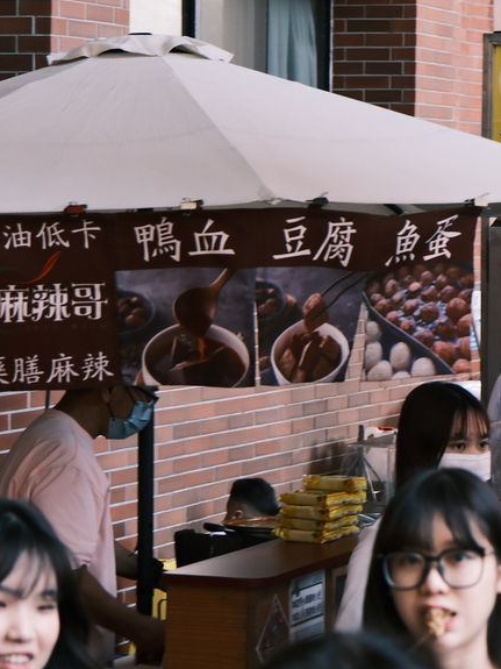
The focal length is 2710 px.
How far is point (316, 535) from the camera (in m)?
6.698
